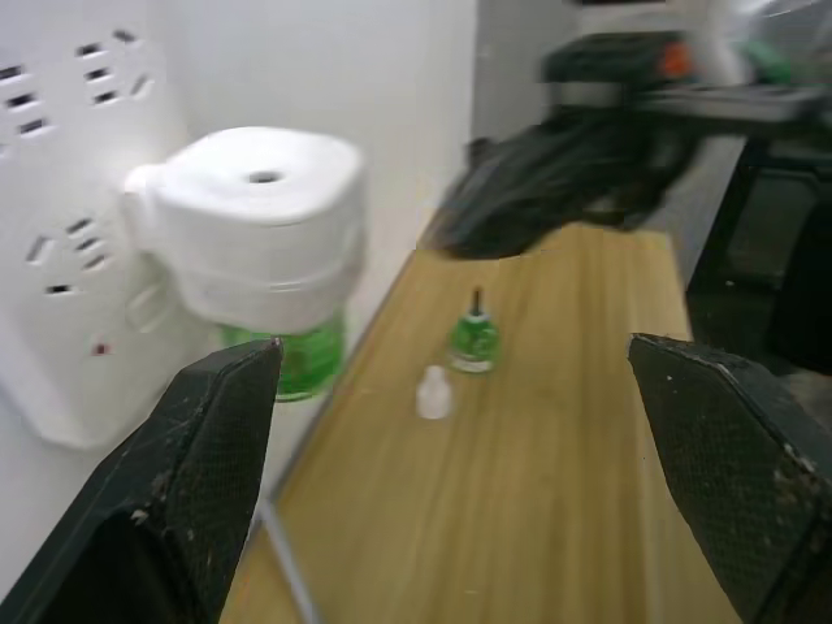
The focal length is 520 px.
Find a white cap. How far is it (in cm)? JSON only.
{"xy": [432, 391], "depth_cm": 42.6}
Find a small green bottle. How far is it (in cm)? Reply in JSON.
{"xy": [475, 341], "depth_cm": 45.6}
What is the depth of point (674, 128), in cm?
15.4
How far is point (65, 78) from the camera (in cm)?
14.0
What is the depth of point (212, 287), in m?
0.140
